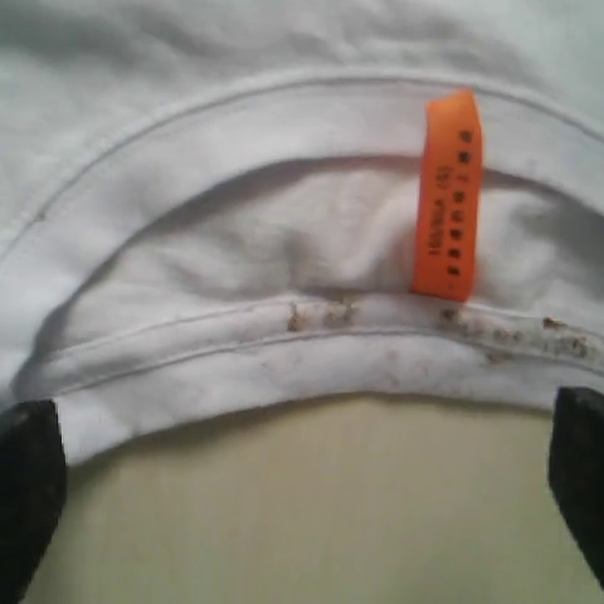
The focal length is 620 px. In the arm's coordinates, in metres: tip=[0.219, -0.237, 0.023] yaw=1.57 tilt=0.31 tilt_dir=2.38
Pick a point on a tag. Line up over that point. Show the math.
Tag: pixel (451, 195)
Where the gripper would land: (280, 393)
Gap right in the picture ~ 0.033 m
Gap up in the picture ~ 0.047 m
Picture right, in the arm's axes = (cos(yaw), sin(yaw)) = (cos(1.57), sin(1.57)) = (0.001, 1.000)
Picture up, in the arm's axes = (-sin(yaw), cos(yaw)) = (-1.000, 0.001)
Move = gap right * picture right + gap up * picture up = 0.033 * (0.001, 1.000) + 0.047 * (-1.000, 0.001) = (-0.047, 0.033) m
Target = tip + move = (0.219, -0.237) + (-0.047, 0.033) = (0.172, -0.204) m
Length of the move = sqrt((-0.047)**2 + 0.033**2) = 0.057 m
Lined up to begin with (within 0.02 m)? 0.057 >= 0.02, so no
